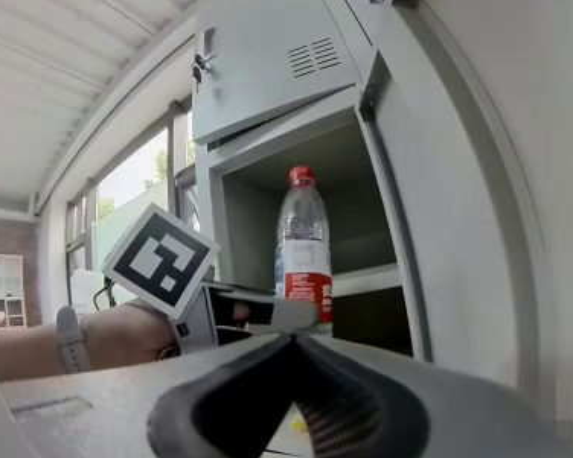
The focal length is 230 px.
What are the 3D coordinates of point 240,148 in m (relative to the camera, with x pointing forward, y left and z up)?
(0.334, 0.071, 0.123)

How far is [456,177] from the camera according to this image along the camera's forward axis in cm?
11.5

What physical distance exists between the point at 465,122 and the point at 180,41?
5.804 ft

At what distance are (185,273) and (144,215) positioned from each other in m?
0.053

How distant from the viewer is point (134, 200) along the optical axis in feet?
5.901

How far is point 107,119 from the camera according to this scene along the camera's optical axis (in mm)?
1573

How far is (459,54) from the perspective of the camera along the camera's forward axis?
9.6 cm

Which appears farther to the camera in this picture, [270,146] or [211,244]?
[270,146]

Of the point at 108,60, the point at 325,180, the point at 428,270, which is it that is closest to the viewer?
the point at 428,270

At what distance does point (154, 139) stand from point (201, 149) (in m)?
1.806

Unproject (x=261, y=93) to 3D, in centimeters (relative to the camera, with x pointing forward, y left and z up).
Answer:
(30.0, 3.6, 19.5)

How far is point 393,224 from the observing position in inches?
8.86

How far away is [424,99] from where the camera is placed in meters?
0.125

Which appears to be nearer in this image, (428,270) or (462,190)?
(462,190)

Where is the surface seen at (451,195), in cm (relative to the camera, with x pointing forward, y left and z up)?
(12.2, -10.1, 2.0)

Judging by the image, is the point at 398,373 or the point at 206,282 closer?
the point at 398,373

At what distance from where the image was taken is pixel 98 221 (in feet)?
7.111

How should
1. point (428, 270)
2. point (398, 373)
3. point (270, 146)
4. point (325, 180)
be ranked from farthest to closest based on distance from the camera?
point (325, 180) > point (270, 146) > point (428, 270) > point (398, 373)

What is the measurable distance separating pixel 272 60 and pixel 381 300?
59.5cm

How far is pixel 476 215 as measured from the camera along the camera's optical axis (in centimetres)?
10.4

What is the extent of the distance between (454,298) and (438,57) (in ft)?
0.563

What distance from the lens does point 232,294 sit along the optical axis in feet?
0.591

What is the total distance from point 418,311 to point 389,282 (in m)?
0.067
